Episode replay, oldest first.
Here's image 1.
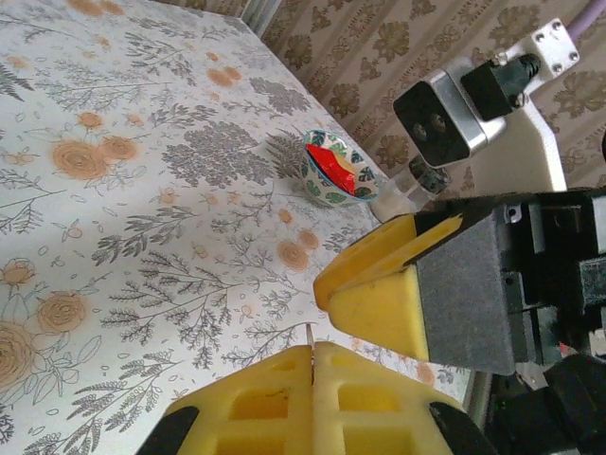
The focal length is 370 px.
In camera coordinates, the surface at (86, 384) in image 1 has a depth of 225 millimetres.
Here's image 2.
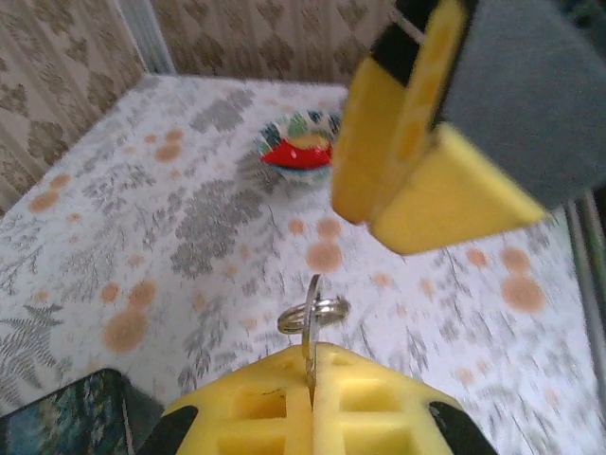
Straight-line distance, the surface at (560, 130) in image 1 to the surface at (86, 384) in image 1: 673 millimetres.
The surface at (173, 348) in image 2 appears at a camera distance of 349 millimetres.
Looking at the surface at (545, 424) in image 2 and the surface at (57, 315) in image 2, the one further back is the surface at (57, 315) in image 2.
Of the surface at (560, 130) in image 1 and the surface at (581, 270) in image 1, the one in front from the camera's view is the surface at (581, 270) in image 1.
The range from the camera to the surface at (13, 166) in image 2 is 524 millimetres.
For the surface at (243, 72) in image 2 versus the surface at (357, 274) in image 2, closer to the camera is the surface at (357, 274) in image 2.
